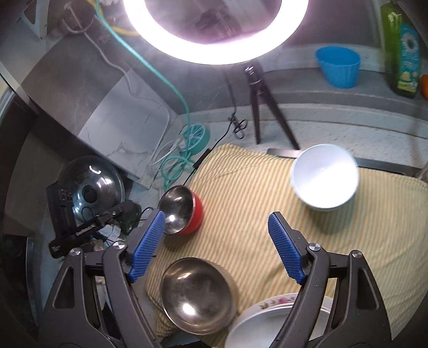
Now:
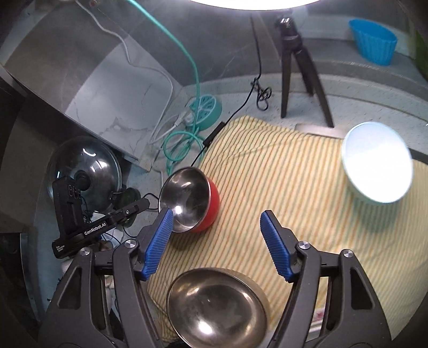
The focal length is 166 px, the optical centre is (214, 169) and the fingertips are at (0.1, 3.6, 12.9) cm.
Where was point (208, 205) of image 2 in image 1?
[193, 213]
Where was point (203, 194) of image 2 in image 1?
[191, 206]
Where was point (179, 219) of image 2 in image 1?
[172, 225]
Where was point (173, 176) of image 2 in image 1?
[168, 192]
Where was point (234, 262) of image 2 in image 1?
[214, 258]
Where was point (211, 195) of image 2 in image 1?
[195, 205]
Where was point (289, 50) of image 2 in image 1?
[255, 92]
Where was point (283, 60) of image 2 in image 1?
[251, 100]
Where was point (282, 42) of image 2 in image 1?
[249, 86]
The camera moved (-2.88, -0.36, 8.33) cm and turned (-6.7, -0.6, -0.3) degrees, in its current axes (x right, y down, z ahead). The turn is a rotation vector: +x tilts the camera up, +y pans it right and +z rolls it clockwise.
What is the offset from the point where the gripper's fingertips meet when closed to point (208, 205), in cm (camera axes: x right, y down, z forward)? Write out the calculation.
Match in image 1: (193, 213)
Lens distortion: too large to triangulate
Depth by eye ≈ 22.3 cm
Right of the camera = (x - centre x) · depth / focal length = (208 - 214) · 22.3 / 166 = -0.8 cm
Down from the camera = (y - centre y) · depth / focal length = (205 - 169) · 22.3 / 166 = 4.8 cm
Offset = (right, down, depth) - fingertips = (-0.8, 4.8, 22.3) - (0.1, 3.6, 12.9) = (-0.9, 1.2, 9.4) cm
Between the fingers? no
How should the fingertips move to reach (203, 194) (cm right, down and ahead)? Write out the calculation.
Match in image 1: (191, 206)
Lens distortion: too large to triangulate
Depth by eye ≈ 27.5 cm
Right of the camera = (x - centre x) · depth / focal length = (203 - 214) · 27.5 / 166 = -1.8 cm
Down from the camera = (y - centre y) · depth / focal length = (194 - 169) · 27.5 / 166 = 4.1 cm
Offset = (right, down, depth) - fingertips = (-1.8, 4.1, 27.5) - (0.1, 3.6, 12.9) = (-1.9, 0.5, 14.6) cm
Between the fingers? no
